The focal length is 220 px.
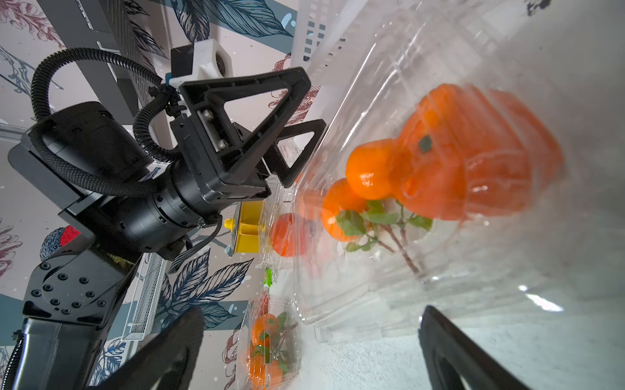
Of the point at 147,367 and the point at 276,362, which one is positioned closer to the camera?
the point at 147,367

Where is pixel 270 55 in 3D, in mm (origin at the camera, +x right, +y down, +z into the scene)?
(-90, -284, 485)

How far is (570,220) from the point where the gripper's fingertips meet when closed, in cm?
13.2

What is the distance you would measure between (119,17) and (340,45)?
33.7 cm

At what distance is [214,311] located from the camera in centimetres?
76.1

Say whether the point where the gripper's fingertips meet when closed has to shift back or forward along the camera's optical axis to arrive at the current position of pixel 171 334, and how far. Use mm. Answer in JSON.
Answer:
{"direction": "back", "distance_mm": 19}

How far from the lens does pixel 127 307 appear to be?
0.67 metres

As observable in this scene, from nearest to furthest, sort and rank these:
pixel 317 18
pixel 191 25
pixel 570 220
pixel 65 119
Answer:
pixel 570 220, pixel 65 119, pixel 317 18, pixel 191 25

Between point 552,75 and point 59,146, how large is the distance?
1.033 feet

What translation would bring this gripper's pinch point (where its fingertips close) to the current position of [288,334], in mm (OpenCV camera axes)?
(-44, 213, 340)

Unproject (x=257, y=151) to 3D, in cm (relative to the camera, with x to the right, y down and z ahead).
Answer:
(-3.4, -2.4, 14.0)

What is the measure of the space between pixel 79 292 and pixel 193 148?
6.06 inches

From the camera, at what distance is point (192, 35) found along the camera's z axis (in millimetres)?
453

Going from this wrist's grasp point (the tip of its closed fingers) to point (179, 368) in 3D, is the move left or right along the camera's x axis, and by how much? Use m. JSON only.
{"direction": "left", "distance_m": 0.049}

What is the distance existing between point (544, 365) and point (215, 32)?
599 mm

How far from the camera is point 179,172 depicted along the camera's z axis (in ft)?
0.60

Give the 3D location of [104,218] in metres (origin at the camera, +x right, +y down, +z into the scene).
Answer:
(-0.176, 0.021, 0.187)

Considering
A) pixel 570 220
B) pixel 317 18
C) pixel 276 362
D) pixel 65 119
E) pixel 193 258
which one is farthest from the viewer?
pixel 193 258

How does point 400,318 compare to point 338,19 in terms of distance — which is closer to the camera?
point 400,318

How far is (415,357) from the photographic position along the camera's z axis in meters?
0.17

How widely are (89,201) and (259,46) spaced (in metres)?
0.42

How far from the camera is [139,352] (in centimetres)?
6.9

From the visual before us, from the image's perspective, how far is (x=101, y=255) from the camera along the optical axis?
0.581 feet

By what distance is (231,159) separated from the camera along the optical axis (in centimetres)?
13.7

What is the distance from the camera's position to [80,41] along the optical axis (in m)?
0.28

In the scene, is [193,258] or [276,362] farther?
[193,258]

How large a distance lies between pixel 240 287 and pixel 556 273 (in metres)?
0.85
